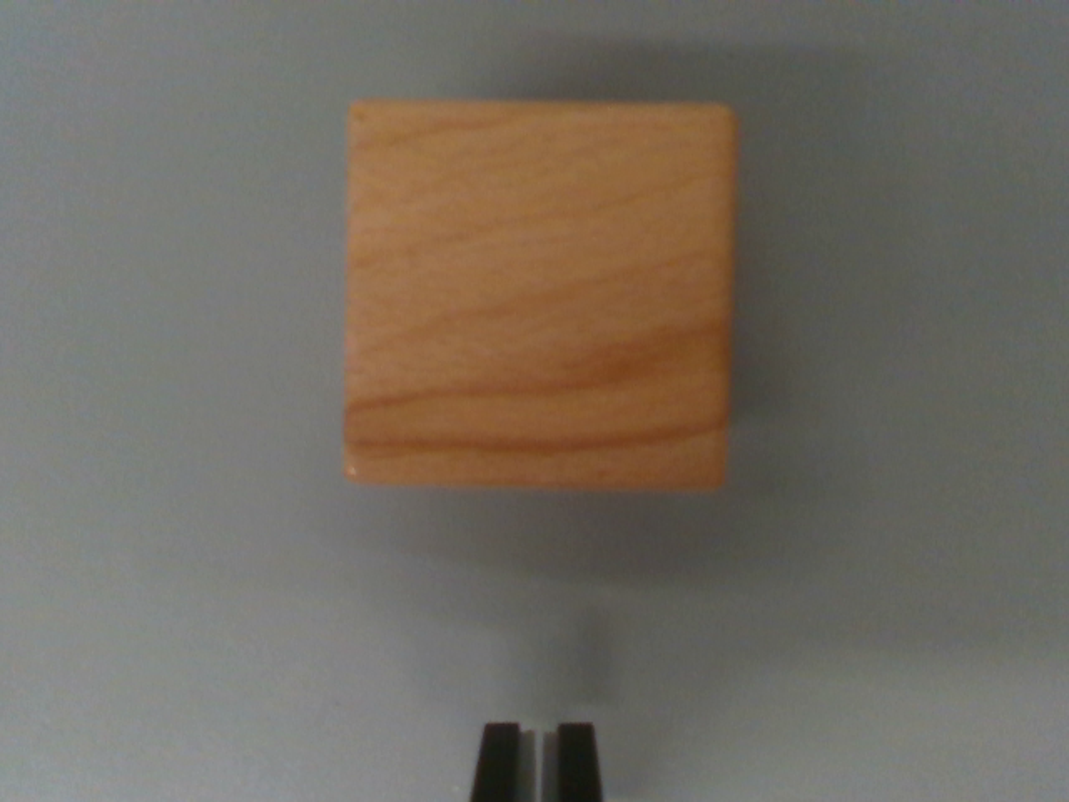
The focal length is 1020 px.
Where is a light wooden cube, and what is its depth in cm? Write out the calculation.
Pixel: (540, 316)
Edges: (348, 292), (730, 297)
Size in the image = √((730 − 348)² + (297 − 292)²) = 382 px
Actual size ≈ 4.3 cm
Distance from the camera = focal length × actual size ÷ size in the image = 1020 × 4.3 ÷ 382 = 11.5 cm
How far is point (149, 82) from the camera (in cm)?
15.7
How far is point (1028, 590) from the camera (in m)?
0.162
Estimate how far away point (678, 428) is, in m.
0.117
